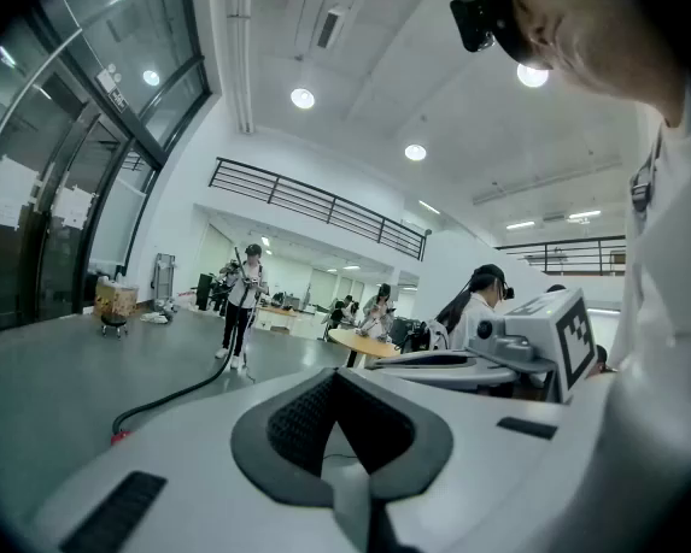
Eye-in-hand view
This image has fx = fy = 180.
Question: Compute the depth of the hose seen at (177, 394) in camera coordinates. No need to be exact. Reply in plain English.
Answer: Along the camera's viewing axis, the hose seen at (177, 394) is 1.1 m out.

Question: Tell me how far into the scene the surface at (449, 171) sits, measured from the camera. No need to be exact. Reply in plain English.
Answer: The depth of the surface at (449, 171) is 5.2 m.

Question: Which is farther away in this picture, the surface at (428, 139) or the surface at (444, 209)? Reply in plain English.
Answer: Comparing the surface at (444, 209) and the surface at (428, 139), the more distant object is the surface at (444, 209).

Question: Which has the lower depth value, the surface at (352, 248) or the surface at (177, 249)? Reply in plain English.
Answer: The nearer to the camera, of the surface at (352, 248) and the surface at (177, 249), is the surface at (177, 249).

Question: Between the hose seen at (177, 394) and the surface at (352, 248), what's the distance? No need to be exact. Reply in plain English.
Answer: The actual distance between the hose seen at (177, 394) and the surface at (352, 248) is close to 4.7 m.

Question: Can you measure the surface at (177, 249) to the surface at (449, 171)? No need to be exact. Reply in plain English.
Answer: The surface at (449, 171) lies at a distance from the surface at (177, 249) of about 8.1 m.

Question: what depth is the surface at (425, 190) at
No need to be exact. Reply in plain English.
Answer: From the look of it, the surface at (425, 190) is 6.1 m from the camera.

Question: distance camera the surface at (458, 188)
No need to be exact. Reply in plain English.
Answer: Along the camera's viewing axis, the surface at (458, 188) is 5.8 m out.

